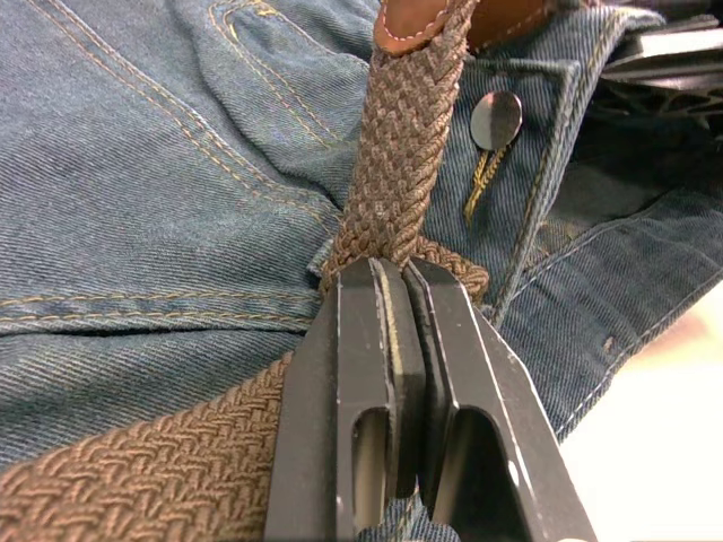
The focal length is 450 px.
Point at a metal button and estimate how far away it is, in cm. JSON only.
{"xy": [498, 112], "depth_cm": 10.9}
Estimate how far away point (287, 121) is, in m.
0.164
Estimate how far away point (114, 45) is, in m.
0.169
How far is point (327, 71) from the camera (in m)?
0.186
